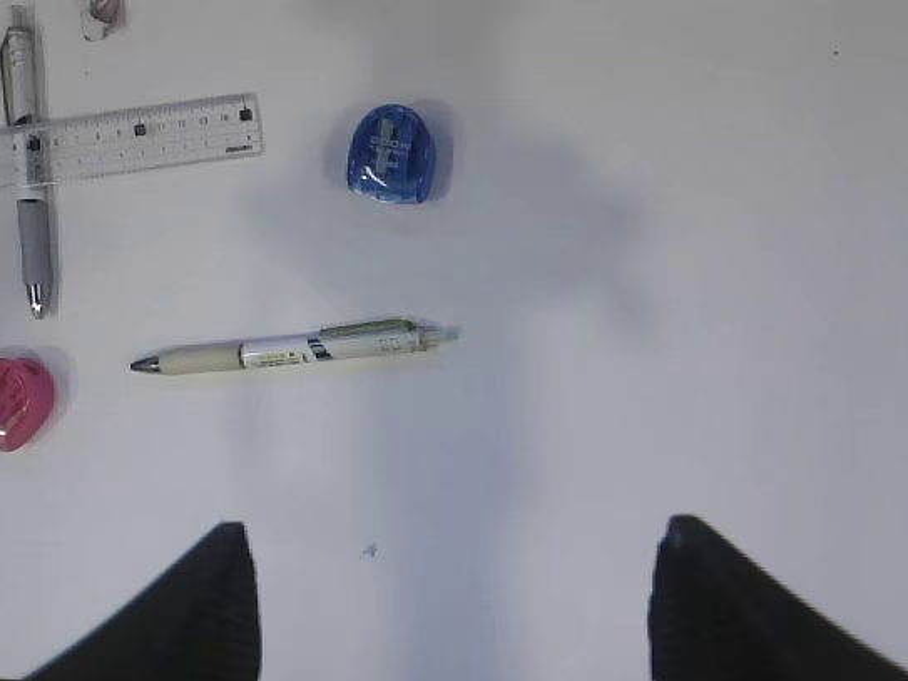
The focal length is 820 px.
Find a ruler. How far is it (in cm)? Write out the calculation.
Location: (131, 141)
Edges: (86, 116), (94, 176)
Apparent span = √((94 - 86)² + (176 - 116)²) = 61 px
True span ≈ 2.8 cm
Distance from the camera = focal length · true span / apparent span = 820 · 2.8 / 61 = 37.6 cm
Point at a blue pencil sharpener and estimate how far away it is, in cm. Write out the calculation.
Location: (392, 151)
Edges: (383, 201), (402, 106)
Apparent span = √((402 - 383)² + (201 - 106)²) = 97 px
True span ≈ 4.1 cm
Distance from the camera = focal length · true span / apparent span = 820 · 4.1 / 97 = 34.7 cm
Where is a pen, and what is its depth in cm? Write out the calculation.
Location: (395, 335)
Edges: (130, 366), (455, 330)
Apparent span = √((455 - 130)² + (366 - 330)²) = 327 px
True span ≈ 15.1 cm
Distance from the camera = focal length · true span / apparent span = 820 · 15.1 / 327 = 37.9 cm
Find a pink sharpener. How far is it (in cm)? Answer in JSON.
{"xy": [5, 400], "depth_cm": 37.9}
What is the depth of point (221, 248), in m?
0.38
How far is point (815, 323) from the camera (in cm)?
34.6
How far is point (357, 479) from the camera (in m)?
0.37
